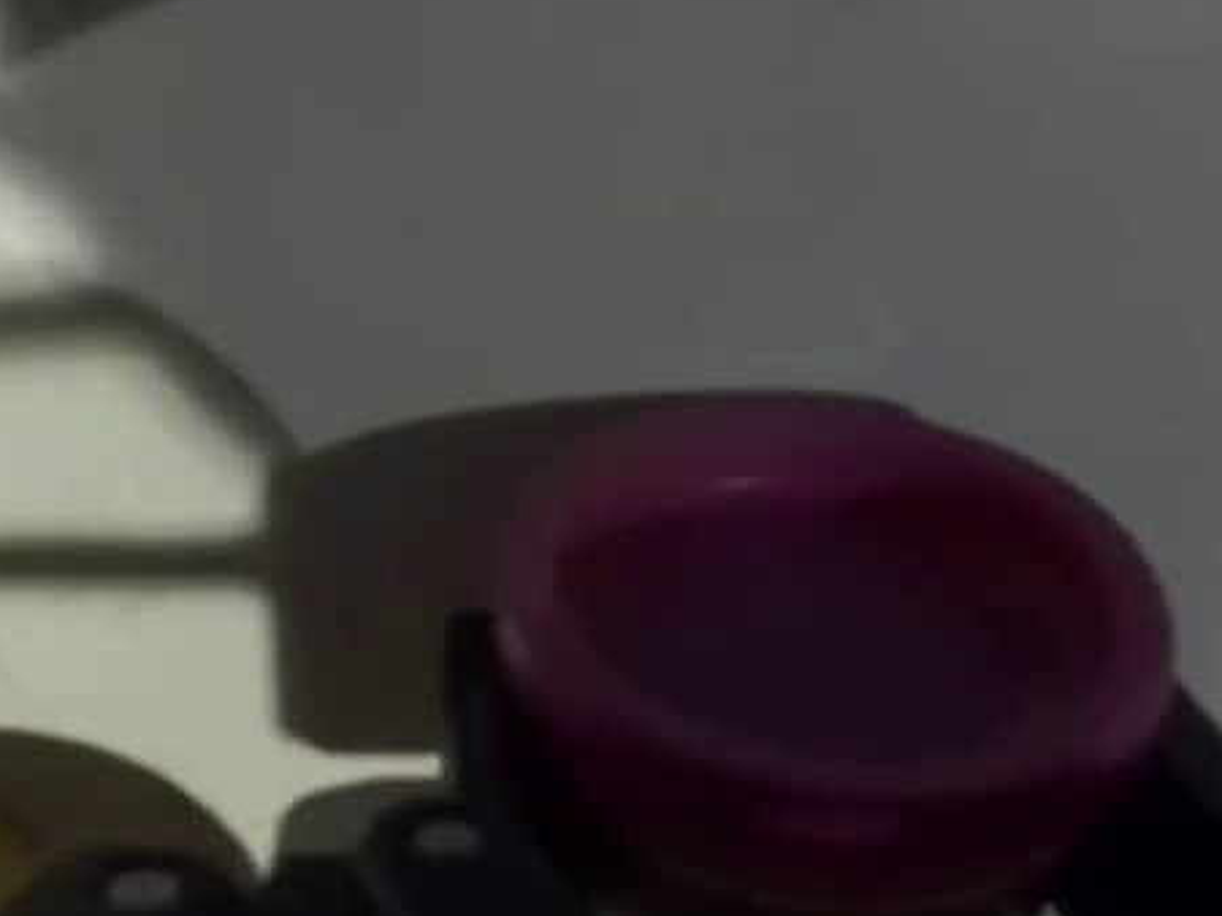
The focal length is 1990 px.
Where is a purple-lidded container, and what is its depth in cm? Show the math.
Pixel: (825, 608)
Edges: (496, 569), (1050, 873)
Apparent span = √((1050 − 496)² + (873 − 569)²) = 632 px
Actual span ≈ 4.7 cm
Distance = focal length × actual span ÷ apparent span = 1990 × 4.7 ÷ 632 = 14.8 cm
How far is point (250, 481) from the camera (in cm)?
17.6
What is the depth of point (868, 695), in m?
0.153
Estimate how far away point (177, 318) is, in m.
0.169
